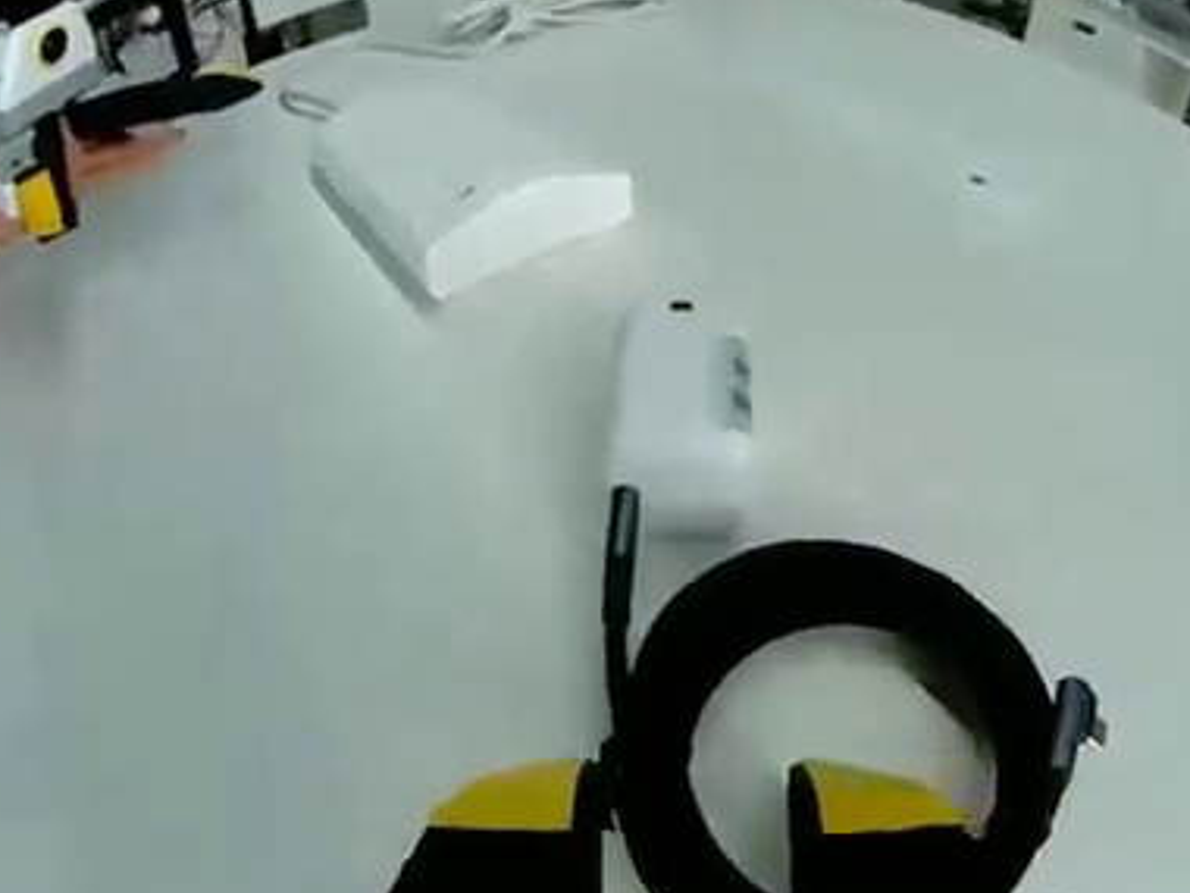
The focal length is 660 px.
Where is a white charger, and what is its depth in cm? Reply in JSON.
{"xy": [687, 415], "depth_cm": 14.5}
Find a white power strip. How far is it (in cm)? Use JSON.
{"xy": [471, 189], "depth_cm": 22.8}
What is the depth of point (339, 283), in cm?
24.4
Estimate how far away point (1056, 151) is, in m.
0.382
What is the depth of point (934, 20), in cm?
68.0
